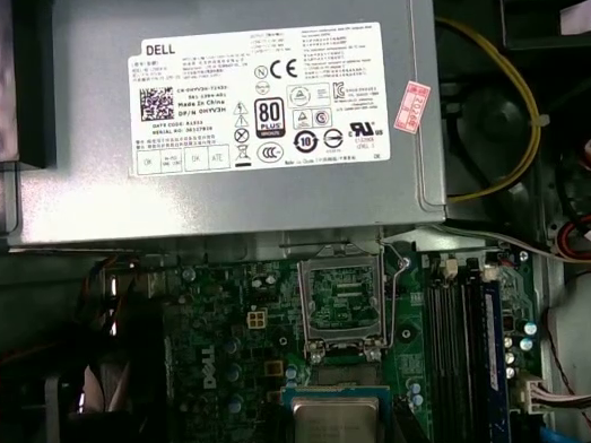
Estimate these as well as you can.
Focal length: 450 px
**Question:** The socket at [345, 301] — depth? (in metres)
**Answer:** 0.271 metres

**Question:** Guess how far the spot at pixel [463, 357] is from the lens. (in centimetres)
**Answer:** 26.0 centimetres

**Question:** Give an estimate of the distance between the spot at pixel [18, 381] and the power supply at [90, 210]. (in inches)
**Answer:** 2.3 inches

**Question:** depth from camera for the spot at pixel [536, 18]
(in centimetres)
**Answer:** 14.1 centimetres

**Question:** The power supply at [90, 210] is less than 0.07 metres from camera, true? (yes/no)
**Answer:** No

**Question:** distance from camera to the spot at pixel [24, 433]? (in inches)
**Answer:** 5.2 inches

